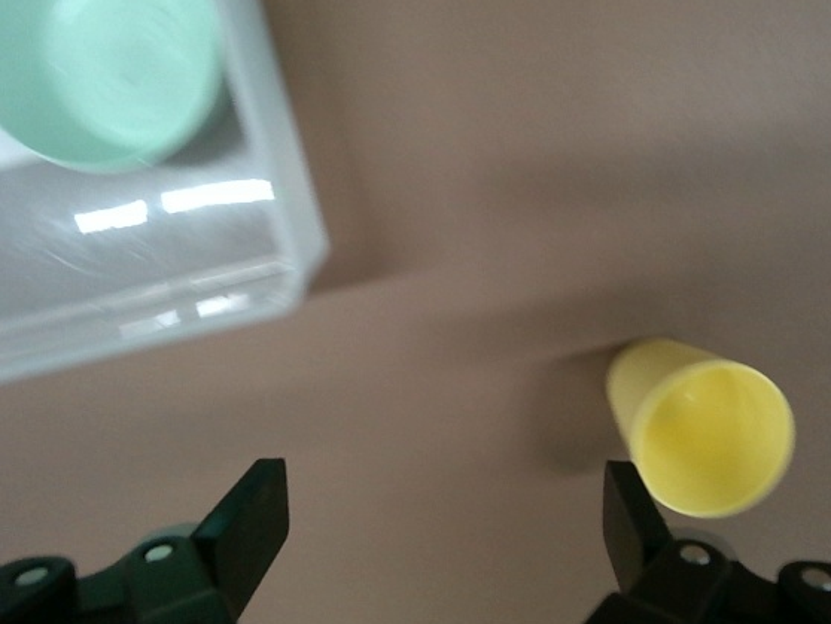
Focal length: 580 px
the cup @ (706,423) approach depth from the fingertips (cm): 15.9
the mint-green bowl @ (110,54) distance (gripper tips) (cm): 29.5
lateral correction for the cup @ (706,423): right
